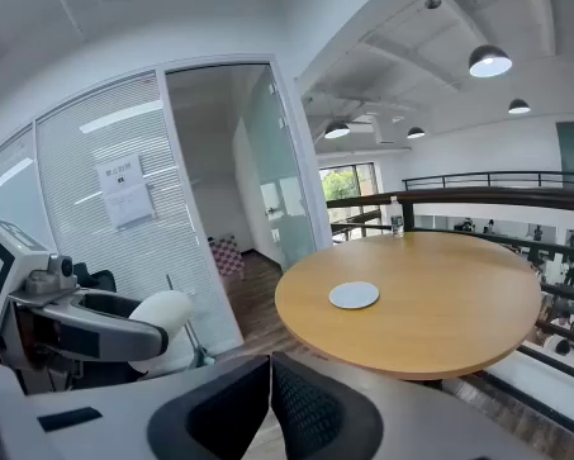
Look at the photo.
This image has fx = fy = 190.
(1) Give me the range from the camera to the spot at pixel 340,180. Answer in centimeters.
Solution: 612.0 centimeters
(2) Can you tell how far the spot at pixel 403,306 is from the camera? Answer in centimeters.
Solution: 44.7 centimeters
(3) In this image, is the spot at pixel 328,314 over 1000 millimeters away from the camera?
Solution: no
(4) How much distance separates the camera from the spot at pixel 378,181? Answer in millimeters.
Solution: 6583 millimeters
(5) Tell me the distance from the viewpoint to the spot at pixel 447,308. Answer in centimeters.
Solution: 37.9 centimeters
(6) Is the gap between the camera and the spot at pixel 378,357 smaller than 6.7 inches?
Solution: no
